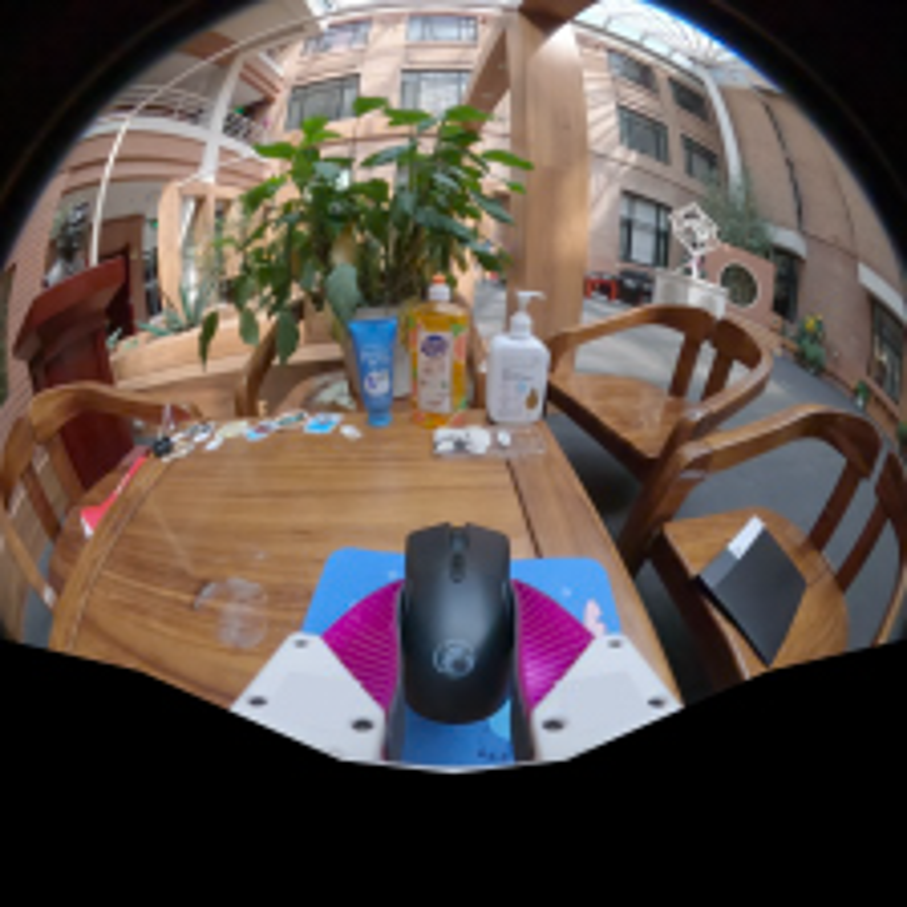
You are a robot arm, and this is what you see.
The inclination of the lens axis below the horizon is 33°.
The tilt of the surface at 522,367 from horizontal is 90°.
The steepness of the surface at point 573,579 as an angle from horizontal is 1°.
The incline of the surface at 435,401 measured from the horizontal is 88°.
